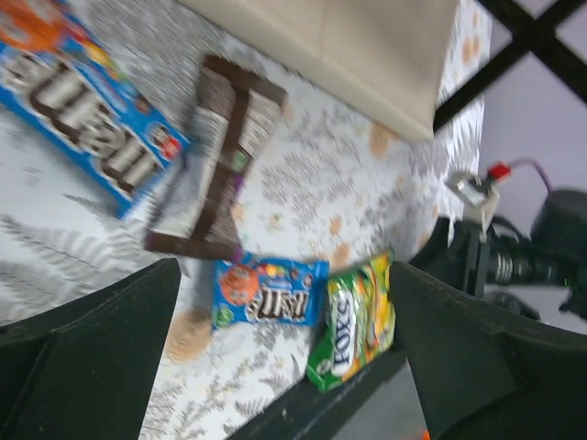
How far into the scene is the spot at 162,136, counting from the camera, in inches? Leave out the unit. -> 7.8
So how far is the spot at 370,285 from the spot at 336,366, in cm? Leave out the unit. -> 9.4
